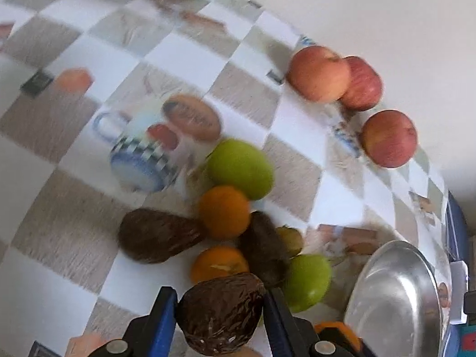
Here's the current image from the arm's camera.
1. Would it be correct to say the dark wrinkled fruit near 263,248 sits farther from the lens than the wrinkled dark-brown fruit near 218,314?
yes
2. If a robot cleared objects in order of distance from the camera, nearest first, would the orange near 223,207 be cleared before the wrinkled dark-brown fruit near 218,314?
no
